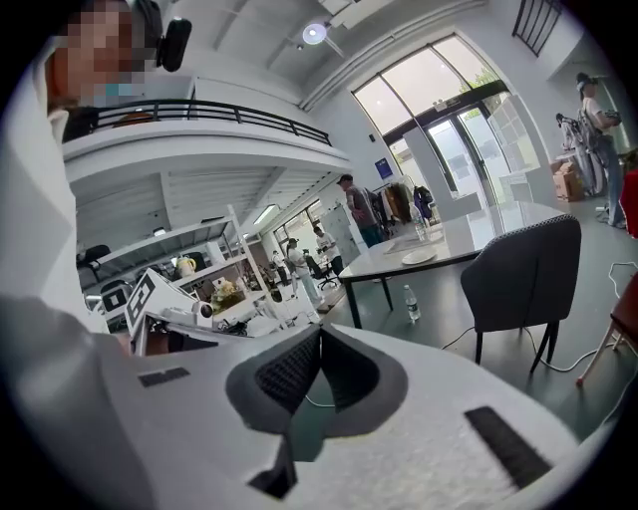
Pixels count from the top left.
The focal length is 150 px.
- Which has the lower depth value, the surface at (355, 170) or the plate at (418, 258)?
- the plate at (418, 258)
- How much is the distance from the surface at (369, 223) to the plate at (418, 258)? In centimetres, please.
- about 158.8 centimetres
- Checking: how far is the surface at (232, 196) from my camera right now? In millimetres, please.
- about 2911 millimetres
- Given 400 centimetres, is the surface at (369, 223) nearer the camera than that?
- yes
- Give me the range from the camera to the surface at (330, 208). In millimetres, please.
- about 4277 millimetres
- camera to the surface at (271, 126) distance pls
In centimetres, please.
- about 233.9 centimetres
